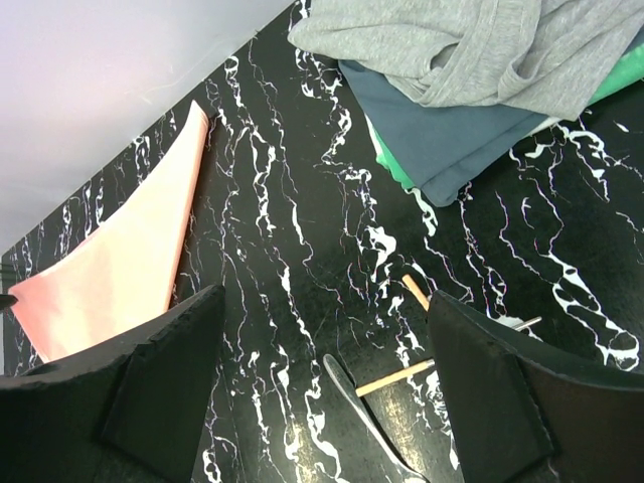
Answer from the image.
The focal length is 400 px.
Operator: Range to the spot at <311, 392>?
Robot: approx. 42 centimetres
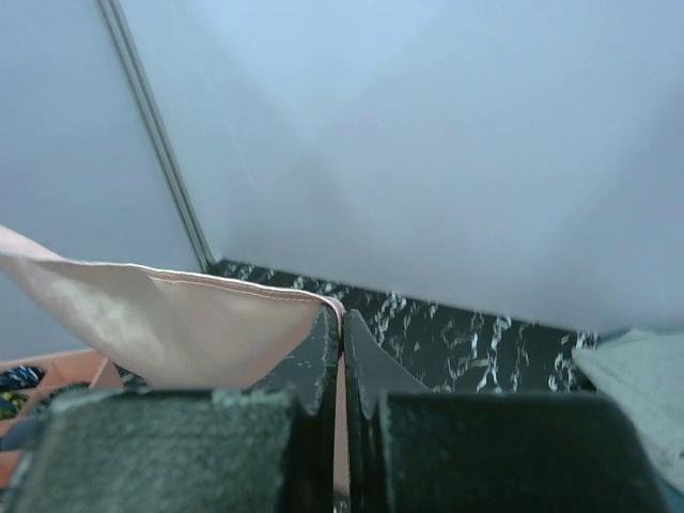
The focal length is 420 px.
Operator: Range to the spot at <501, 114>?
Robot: approx. 60 centimetres
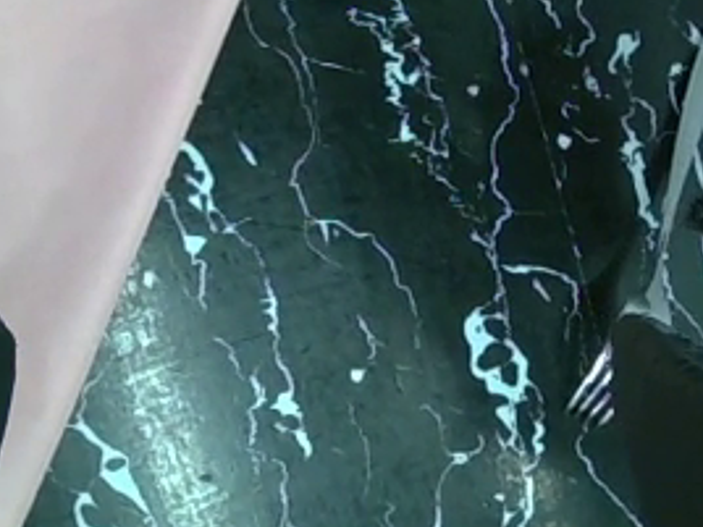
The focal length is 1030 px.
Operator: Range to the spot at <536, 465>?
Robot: approx. 43 centimetres
